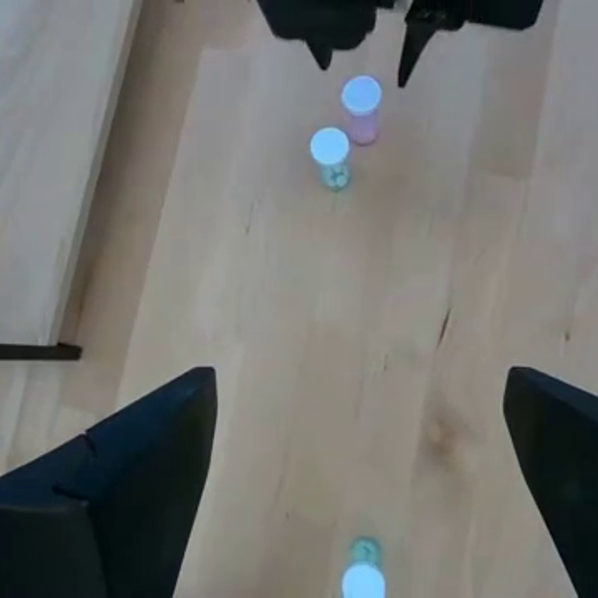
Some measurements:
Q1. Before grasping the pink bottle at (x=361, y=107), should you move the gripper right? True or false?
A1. True.

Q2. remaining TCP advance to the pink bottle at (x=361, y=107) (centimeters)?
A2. 29.9 cm or so.

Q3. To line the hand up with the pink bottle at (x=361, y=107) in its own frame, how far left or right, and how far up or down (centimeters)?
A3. Shift 2.5 cm right and 5.8 cm up.

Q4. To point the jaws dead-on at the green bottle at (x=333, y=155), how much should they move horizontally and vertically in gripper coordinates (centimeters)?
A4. You'd move 0.6 cm right and 2.6 cm up.

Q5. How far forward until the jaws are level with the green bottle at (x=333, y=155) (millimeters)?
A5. 285 mm or so.

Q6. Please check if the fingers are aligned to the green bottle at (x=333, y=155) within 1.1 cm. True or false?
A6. False.

